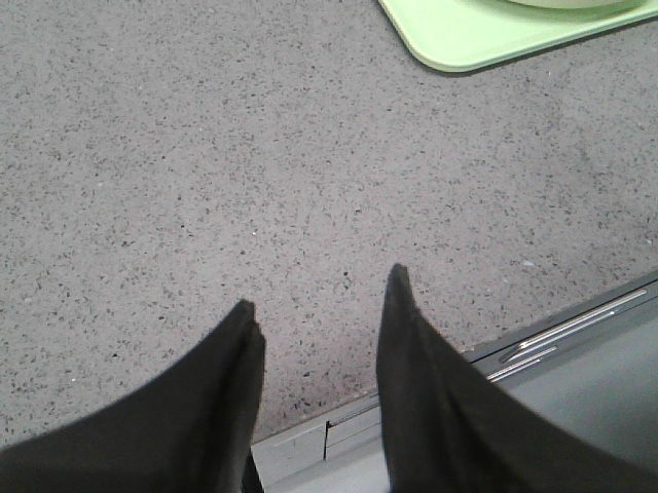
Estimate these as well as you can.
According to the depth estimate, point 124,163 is 32 centimeters from the camera.
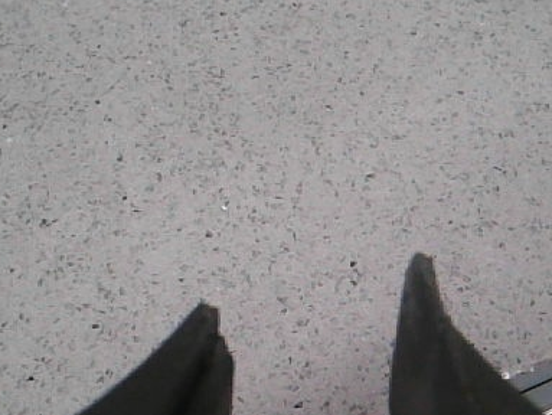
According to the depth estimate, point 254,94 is 32 centimeters from the camera.
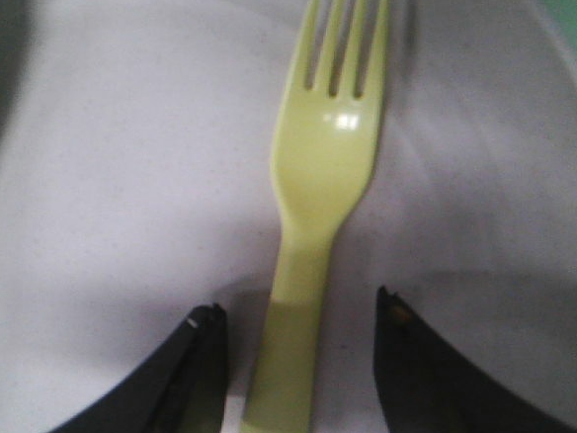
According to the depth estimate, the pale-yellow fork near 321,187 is 12 centimeters from the camera.
